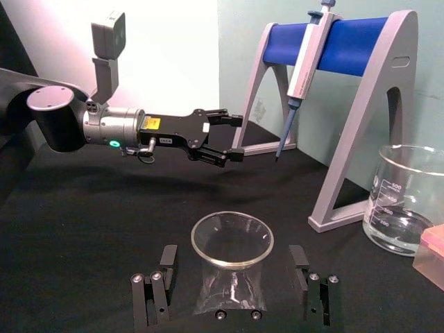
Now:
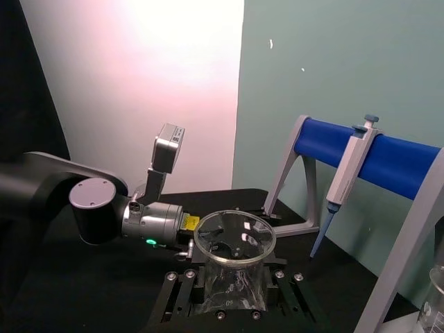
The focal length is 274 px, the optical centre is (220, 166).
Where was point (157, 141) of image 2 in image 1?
[92, 23]
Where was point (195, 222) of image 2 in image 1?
[156, 122]
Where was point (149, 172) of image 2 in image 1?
[95, 61]
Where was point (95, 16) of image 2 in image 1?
out of view
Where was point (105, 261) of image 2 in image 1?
[84, 180]
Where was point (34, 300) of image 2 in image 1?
[17, 210]
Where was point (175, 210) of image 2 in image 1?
[134, 111]
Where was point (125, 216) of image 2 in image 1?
[86, 119]
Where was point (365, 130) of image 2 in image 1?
[321, 15]
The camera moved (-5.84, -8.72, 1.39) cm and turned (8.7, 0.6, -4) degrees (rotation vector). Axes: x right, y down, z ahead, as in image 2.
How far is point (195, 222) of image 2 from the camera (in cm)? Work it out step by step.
In image 1: (156, 122)
Lens distortion: small
Without the rotation = (156, 122) rotated by (-8.7, -0.6, 4) degrees = (156, 160)
Disparity in y = 160 − 222 = -62 px
Pixels from centre = 160 − 166 = -6 px
Depth = (focal length × move down − pixels from centre × move ahead) / disparity = (274 × (-8.72) − (-6) × 1.39) / (-62) = (-2389.28 − (-8.34)) / (-62) = -2380.94 / (-62) = 38.4 cm
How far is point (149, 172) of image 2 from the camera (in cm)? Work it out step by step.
In image 1: (95, 61)
Lens distortion: small
Without the rotation = (95, 61) rotated by (-8.7, -0.6, 4) degrees = (103, 98)
Disparity in y = 98 − 172 = -74 px
Pixels from centre = 98 − 166 = -68 px
Depth = (focal length × move down − pixels from centre × move ahead) / disparity = (274 × (-8.72) − (-68) × 1.39) / (-74) = (-2389.28 − (-94.52)) / (-74) = -2294.76 / (-74) = 31.0 cm
